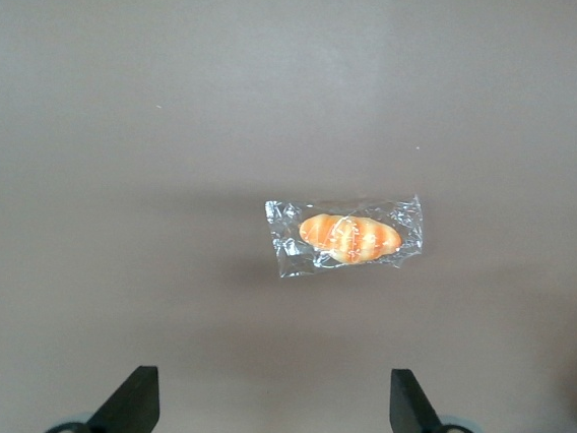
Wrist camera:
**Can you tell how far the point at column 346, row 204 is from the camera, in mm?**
515 mm

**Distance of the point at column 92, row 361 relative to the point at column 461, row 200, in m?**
0.574 m

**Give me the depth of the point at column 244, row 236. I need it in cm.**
53.3 cm

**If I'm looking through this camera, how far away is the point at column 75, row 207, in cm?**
53.0 cm

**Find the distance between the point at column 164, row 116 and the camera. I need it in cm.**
50.0 cm

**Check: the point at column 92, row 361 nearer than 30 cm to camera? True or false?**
false

